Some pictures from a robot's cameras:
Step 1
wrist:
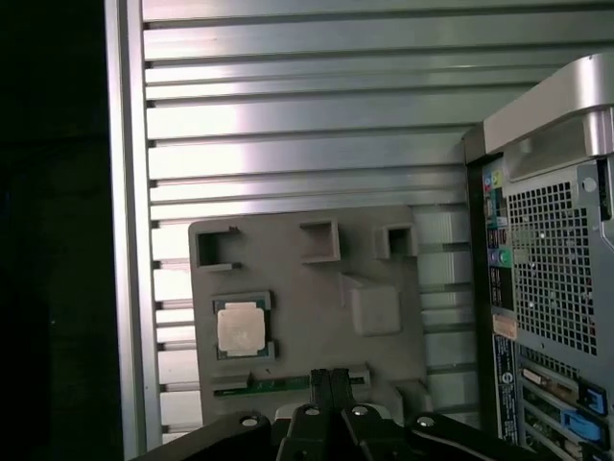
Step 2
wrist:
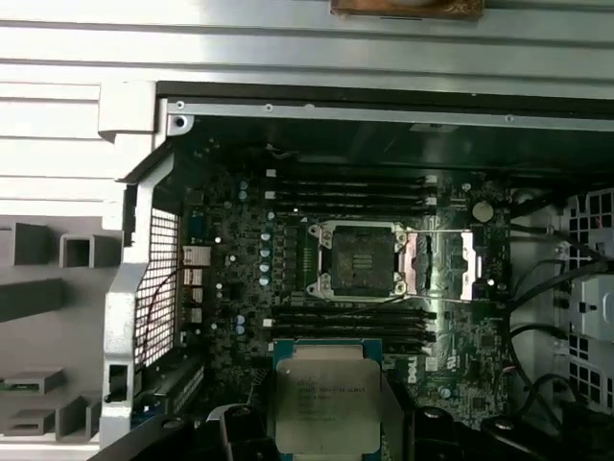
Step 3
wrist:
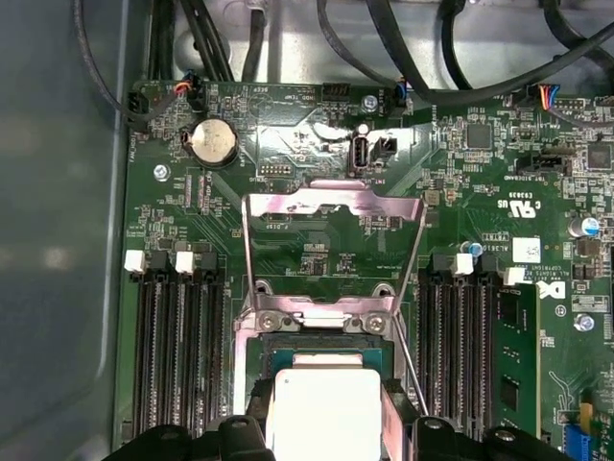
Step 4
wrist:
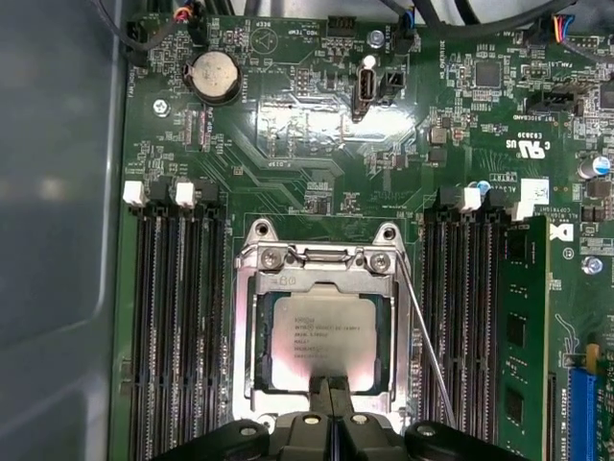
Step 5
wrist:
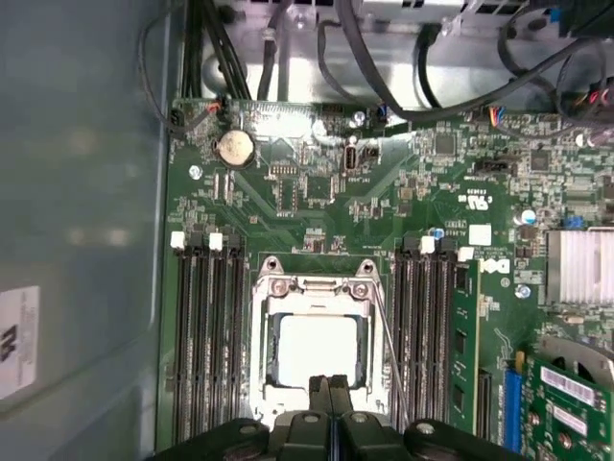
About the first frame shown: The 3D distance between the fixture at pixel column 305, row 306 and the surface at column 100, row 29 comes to 130.5 cm.
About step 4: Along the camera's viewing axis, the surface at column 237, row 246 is 16.6 cm out.
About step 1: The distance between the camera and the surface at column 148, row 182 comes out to 37.5 cm.
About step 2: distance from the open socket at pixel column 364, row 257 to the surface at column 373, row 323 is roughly 6.2 cm
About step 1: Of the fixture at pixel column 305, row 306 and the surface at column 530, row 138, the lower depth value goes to the surface at column 530, row 138.
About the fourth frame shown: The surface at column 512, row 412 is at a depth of 15.3 cm.
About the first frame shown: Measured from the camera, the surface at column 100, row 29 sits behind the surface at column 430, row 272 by 84.0 cm.
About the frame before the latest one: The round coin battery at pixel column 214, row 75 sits 16.4 cm from the camera.
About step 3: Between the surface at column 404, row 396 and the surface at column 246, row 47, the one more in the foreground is the surface at column 404, row 396.
